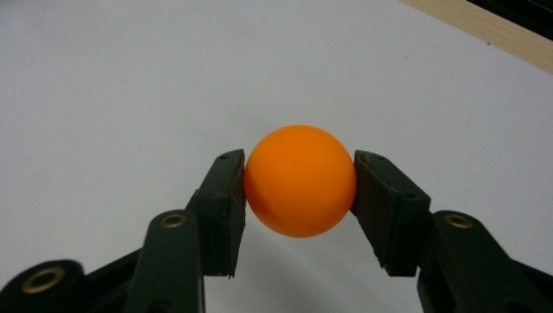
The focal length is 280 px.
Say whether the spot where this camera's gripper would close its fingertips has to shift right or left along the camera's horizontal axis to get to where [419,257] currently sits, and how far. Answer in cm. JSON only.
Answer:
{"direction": "right", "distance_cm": 2.8}

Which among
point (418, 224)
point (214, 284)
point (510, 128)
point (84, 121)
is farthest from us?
point (510, 128)

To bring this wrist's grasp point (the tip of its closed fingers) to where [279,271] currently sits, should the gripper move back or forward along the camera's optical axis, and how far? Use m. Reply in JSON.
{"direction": "forward", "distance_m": 0.050}

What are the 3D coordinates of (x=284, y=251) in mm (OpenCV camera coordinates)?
(5, 56, 168)

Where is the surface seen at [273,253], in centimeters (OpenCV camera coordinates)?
(-0.2, 5.7, 16.7)

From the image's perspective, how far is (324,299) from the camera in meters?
0.158

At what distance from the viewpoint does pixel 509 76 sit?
249mm

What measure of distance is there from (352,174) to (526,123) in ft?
0.738

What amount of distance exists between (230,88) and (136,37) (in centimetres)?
9.6

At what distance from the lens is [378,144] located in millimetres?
207

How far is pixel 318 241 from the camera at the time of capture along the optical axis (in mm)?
172

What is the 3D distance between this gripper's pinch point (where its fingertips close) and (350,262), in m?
0.087

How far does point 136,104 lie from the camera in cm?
20.6

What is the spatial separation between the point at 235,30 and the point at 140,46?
0.080 m

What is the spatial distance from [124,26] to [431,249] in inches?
10.85

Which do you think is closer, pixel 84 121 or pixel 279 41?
pixel 84 121

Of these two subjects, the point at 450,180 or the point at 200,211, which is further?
the point at 450,180

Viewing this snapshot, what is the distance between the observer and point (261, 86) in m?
0.222

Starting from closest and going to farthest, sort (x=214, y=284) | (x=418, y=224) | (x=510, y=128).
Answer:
(x=418, y=224) → (x=214, y=284) → (x=510, y=128)

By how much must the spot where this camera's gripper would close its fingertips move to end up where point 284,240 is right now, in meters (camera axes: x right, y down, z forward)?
(-0.003, 0.044, 0.058)

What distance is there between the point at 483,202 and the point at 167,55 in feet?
0.850

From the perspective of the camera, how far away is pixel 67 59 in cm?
22.1

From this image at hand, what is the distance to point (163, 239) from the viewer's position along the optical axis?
6.2 centimetres

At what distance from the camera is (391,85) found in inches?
9.19

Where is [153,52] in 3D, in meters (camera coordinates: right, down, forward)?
(-0.100, -0.084, 0.230)

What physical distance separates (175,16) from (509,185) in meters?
0.299

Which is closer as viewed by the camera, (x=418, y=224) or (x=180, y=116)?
(x=418, y=224)
